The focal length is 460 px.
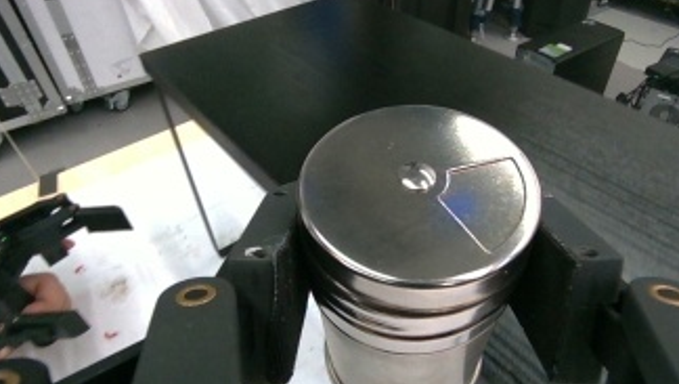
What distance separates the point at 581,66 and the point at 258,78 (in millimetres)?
1569

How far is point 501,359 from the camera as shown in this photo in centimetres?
15.4

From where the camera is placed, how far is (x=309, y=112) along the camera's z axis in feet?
0.906

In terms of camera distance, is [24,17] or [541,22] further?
[541,22]

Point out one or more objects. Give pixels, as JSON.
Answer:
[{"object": "canister", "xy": [418, 200]}]

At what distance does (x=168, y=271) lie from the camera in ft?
1.539

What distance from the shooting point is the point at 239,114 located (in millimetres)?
279

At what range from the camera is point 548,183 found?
0.715 ft

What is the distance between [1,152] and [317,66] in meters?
1.962

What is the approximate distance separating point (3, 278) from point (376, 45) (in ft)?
1.076

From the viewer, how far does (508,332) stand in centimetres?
16.1

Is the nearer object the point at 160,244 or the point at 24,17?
the point at 160,244

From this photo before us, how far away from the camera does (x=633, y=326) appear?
0.207ft

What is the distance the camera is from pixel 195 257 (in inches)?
18.95

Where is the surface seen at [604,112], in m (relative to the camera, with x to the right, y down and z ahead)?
(0.158, -0.047, 0.262)

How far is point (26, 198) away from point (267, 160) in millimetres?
500

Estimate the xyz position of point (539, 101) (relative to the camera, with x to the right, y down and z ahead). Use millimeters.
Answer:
(123, -56, 274)

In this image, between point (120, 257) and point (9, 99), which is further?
point (9, 99)
